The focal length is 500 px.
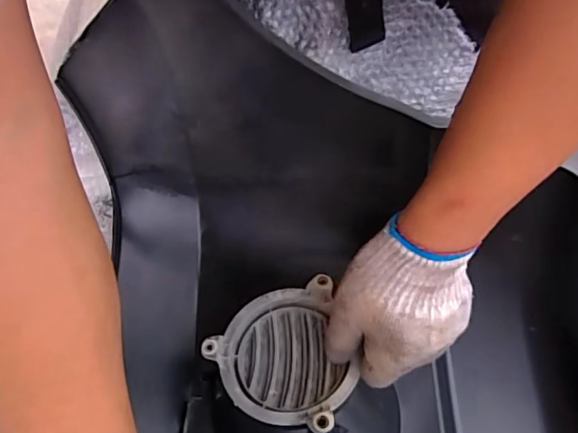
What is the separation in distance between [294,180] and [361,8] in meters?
0.17

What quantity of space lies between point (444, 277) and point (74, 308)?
0.780 ft

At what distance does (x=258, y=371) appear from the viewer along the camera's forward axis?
1.423ft

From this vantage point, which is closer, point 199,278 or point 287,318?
point 287,318

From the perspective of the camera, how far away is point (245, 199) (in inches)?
19.90

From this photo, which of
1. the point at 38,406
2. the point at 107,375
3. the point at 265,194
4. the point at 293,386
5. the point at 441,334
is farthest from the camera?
the point at 265,194

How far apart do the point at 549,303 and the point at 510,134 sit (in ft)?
0.72

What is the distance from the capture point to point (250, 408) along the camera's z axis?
0.40 m

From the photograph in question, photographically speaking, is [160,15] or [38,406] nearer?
[38,406]

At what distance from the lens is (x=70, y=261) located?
0.22m

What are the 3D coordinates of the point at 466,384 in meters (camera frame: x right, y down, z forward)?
(0.156, 0.149, 0.454)

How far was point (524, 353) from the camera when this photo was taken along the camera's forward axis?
45.0cm

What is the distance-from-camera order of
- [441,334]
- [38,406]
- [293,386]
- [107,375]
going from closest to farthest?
[38,406], [107,375], [441,334], [293,386]

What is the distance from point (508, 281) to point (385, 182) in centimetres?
14.0

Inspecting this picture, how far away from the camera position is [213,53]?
447mm

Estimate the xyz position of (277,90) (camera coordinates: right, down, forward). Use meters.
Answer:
(-0.011, -0.115, 0.463)

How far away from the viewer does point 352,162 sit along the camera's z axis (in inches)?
19.17

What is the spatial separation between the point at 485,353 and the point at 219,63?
35.1 centimetres

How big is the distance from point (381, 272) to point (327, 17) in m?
0.23

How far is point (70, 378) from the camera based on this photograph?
0.23 meters

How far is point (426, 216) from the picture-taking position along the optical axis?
0.32 m

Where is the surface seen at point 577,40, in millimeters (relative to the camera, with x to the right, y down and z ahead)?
(137, -84, 252)

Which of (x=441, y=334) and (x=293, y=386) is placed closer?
(x=441, y=334)
